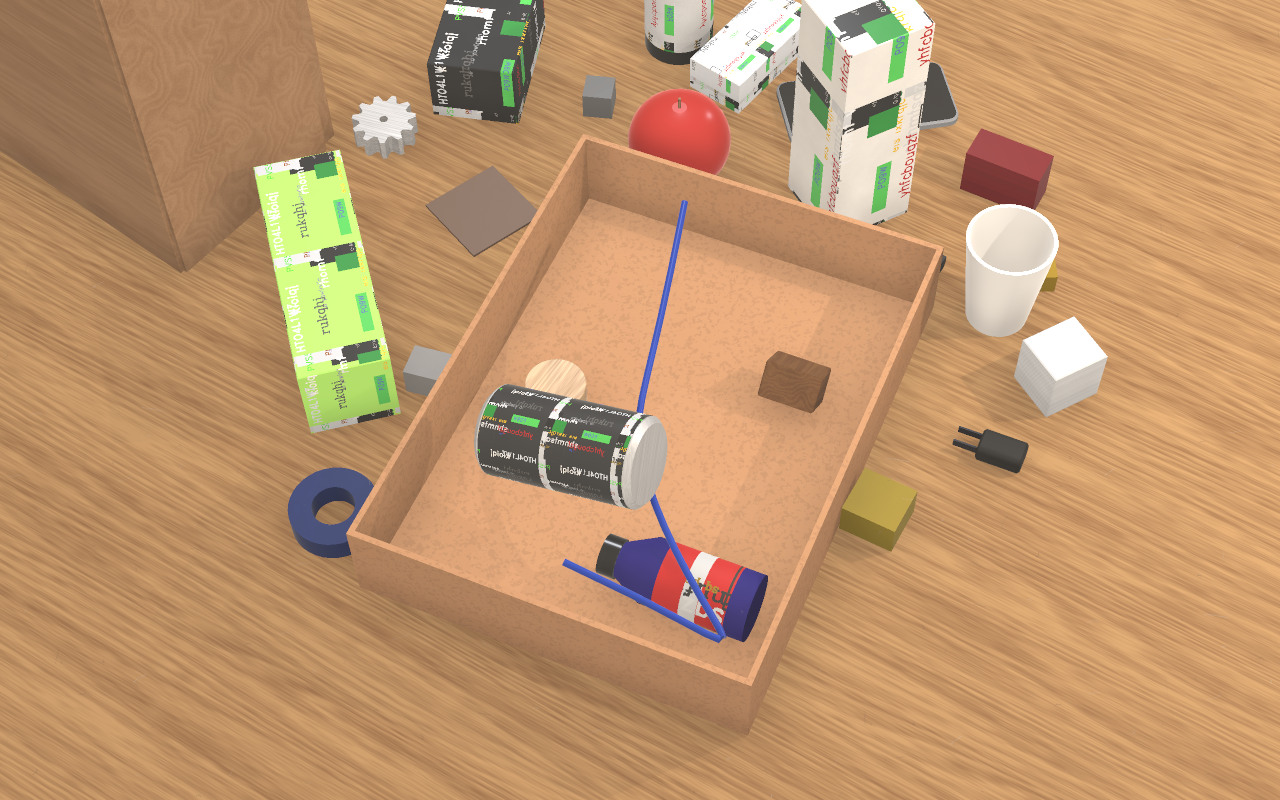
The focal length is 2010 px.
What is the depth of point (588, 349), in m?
1.56
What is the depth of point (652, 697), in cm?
139.2
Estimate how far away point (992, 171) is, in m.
1.62
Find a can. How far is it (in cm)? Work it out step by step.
Position in the image: (571, 446)
Edges: (477, 422), (664, 468)
Apparent size = √((664 - 477)² + (468 - 422)²) = 193 px
Actual size ≈ 13.3 cm
Depth = focal length · actual size / apparent size = 2010 · 13.3 / 193 = 138.5 cm
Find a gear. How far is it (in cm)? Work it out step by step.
Position in the image: (384, 126)
Edges: (354, 131), (416, 122)
Apparent size = √((416 - 354)² + (131 - 122)²) = 63 px
Actual size ≈ 5.3 cm
Depth = focal length · actual size / apparent size = 2010 · 5.3 / 63 = 169.1 cm
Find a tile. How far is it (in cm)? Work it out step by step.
Position in the image: (483, 211)
Edges: (449, 231), (517, 190)
Apparent size = √((517 - 449)² + (231 - 190)²) = 79 px
Actual size ≈ 6.7 cm
Depth = focal length · actual size / apparent size = 2010 · 6.7 / 79 = 170.5 cm
